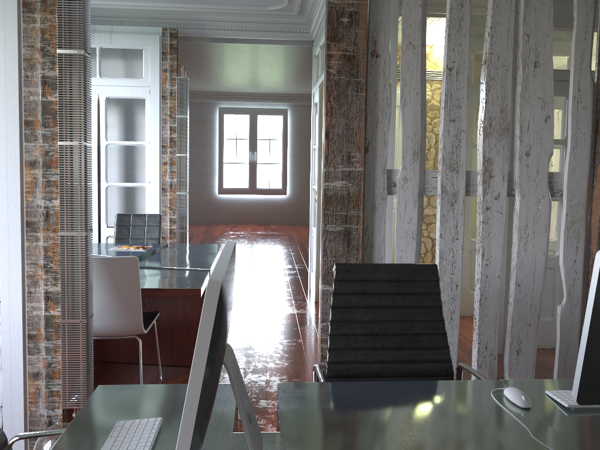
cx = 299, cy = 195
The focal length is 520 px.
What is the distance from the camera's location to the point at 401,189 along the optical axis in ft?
7.77

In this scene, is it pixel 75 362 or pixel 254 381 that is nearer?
pixel 75 362

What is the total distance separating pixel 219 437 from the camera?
4.20ft

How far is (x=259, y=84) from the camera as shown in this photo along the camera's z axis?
34.4 ft

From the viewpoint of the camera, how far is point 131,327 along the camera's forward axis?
281 centimetres

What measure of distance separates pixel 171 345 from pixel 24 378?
4.24 ft

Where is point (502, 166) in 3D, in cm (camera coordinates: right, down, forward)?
(93, -14, 239)

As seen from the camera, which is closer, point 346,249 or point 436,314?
point 436,314

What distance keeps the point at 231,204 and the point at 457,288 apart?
389 inches

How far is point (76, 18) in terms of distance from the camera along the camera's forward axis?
2.26 m

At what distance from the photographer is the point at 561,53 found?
4802mm

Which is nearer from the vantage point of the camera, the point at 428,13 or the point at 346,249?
the point at 346,249

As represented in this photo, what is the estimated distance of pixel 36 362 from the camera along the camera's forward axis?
2.35m

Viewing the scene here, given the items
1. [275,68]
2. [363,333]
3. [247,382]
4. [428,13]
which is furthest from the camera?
[275,68]

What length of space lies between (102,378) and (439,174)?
252cm

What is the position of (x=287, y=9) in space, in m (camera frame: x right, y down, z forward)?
(-0.13, -1.92, 5.33)

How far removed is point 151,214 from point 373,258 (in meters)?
3.06

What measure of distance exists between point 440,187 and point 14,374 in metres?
2.12

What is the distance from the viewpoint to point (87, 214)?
236cm

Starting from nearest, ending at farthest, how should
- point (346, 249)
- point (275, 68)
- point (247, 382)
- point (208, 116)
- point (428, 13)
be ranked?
point (346, 249) < point (247, 382) < point (428, 13) < point (275, 68) < point (208, 116)

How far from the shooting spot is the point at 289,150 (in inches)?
474

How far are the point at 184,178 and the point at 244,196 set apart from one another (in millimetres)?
6575

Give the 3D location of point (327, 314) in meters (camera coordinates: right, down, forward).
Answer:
(0.13, 0.54, 2.33)
